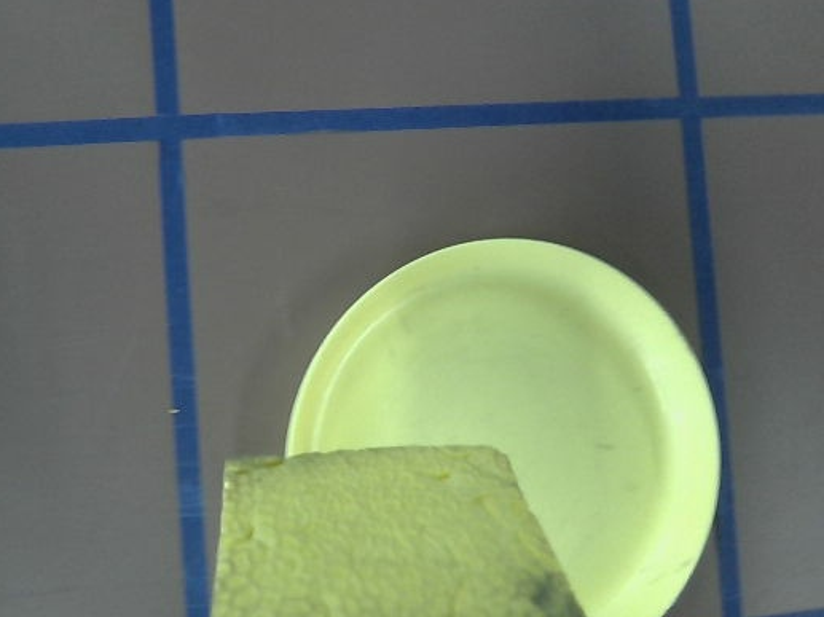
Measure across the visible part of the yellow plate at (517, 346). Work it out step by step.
Physical span ~ 17.9 cm
Edge pixels: (365, 294), (700, 551)
Span in the image = sqrt((700 - 365)**2 + (551 - 294)**2) = 422 px
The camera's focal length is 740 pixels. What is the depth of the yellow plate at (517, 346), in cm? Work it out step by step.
Distance from the camera = focal length * physical span / span in the image = 740 * 17.9 / 422 = 31.4 cm
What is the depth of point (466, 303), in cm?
31.5
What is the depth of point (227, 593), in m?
0.116
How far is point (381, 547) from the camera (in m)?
0.125
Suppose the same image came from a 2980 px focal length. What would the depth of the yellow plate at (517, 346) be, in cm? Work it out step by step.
Distance from the camera = focal length * physical span / span in the image = 2980 * 17.9 / 422 = 126.4 cm
